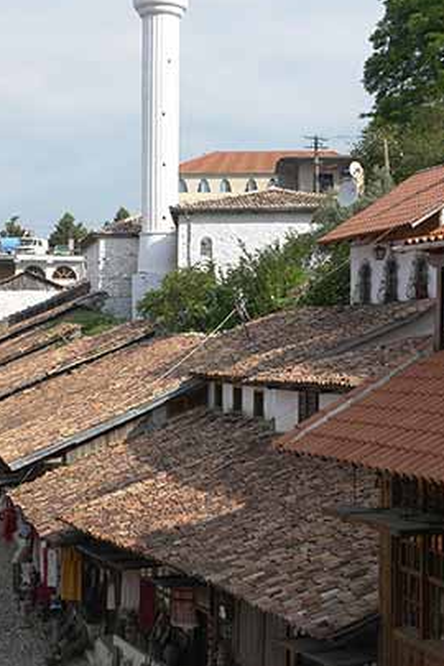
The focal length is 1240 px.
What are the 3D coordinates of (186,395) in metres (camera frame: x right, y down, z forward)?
(-0.75, 1.32, 26.02)

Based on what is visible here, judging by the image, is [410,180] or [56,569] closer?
[56,569]

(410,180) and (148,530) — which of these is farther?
(410,180)

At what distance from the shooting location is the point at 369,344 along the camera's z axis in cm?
2171

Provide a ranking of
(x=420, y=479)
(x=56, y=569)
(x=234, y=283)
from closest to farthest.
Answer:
1. (x=420, y=479)
2. (x=56, y=569)
3. (x=234, y=283)

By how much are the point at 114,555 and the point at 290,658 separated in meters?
5.36

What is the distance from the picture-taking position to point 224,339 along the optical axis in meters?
28.7

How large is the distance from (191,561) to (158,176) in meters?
32.0

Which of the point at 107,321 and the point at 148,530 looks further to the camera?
the point at 107,321

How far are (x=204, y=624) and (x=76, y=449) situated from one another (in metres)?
7.81

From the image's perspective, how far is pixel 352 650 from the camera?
1380 cm

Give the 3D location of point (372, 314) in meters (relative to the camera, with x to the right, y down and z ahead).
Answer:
(2.97, -0.35, 24.67)

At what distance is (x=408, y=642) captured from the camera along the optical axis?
503 inches

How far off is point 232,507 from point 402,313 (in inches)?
275

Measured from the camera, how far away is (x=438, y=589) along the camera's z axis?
40.8 feet

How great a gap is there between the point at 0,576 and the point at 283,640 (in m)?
16.3

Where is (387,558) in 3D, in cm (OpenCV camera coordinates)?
(175, 239, 1312)

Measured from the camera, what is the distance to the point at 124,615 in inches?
800

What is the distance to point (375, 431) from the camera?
12525 millimetres

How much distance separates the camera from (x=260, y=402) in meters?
23.1

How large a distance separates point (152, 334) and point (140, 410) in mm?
13137

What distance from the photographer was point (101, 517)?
62.5ft

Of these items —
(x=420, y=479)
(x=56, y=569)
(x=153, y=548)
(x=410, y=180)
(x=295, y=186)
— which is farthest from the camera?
(x=295, y=186)
